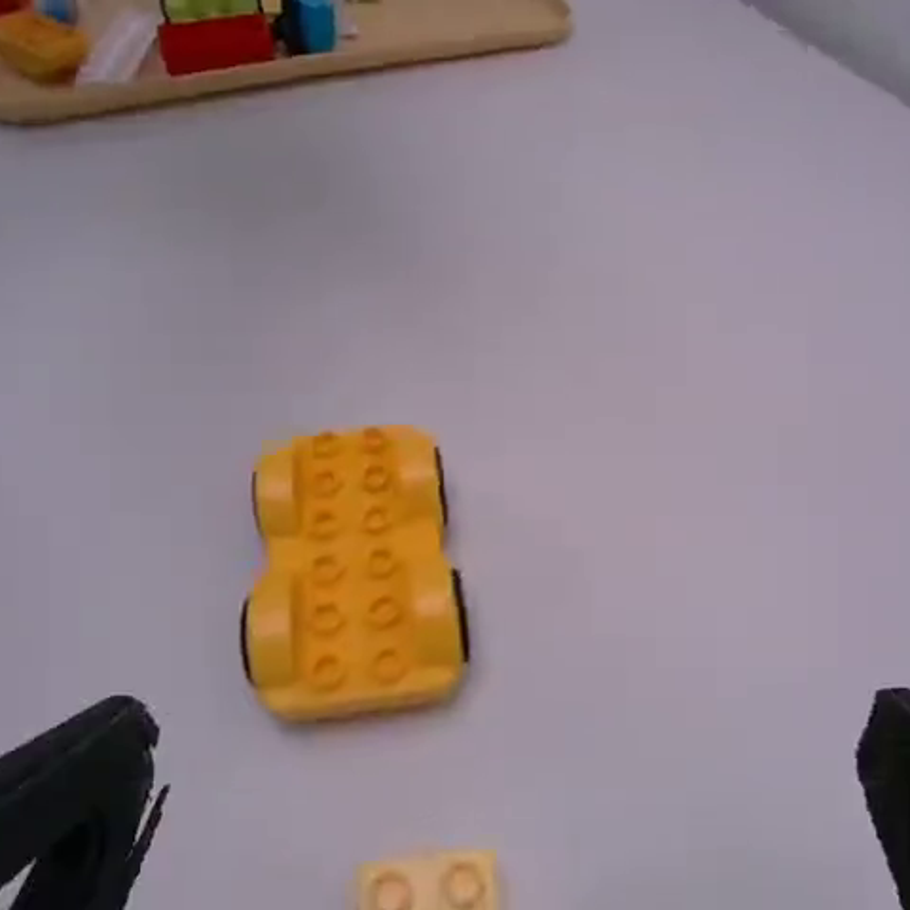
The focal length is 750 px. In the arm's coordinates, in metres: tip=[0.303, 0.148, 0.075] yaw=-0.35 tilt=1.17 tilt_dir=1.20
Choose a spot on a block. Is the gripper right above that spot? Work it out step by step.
Block: pixel (431, 882)
Spot straight below the gripper: (496, 899)
Error right in the picture ≈ -0.015 m
Error up in the picture ≈ 0.003 m
Picture right, in the arm's axes = (cos(yaw), sin(yaw)) = (cos(-0.35), sin(-0.35)) = (0.939, -0.343)
Picture up, in the arm's axes = (-sin(yaw), cos(yaw)) = (0.343, 0.939)
Move = error right × picture right + error up × picture up = -0.015 × (0.939, -0.343) + 0.003 × (0.343, 0.939) = (-0.013, 0.008) m
New position = tip + move = (0.303, 0.148) + (-0.013, 0.008) = (0.290, 0.156) m
Length of the move = √((-0.013)² + 0.008²) = 0.015 m
Lined up (within 0.02 m)? 0.015 < 0.02, so yes
